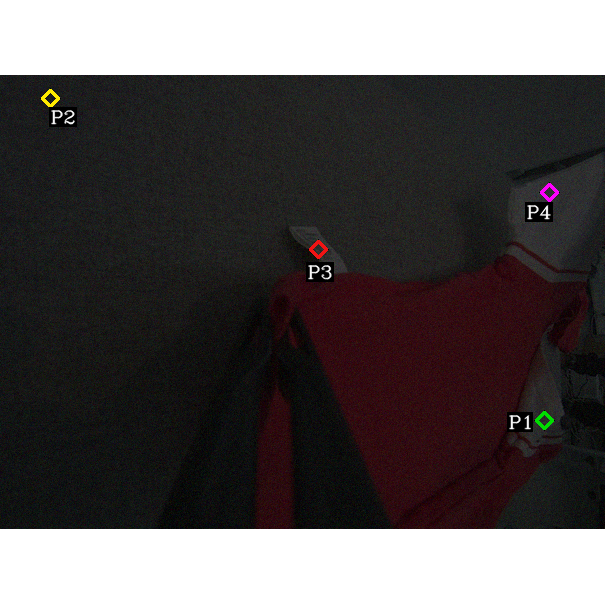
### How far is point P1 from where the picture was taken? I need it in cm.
31.5 cm

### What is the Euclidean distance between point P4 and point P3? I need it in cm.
27.1 cm

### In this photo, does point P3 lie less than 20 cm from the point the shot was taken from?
yep

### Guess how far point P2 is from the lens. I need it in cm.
8.3 cm

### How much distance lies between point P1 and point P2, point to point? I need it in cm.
42.3 cm

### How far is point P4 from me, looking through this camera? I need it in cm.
29.8 cm

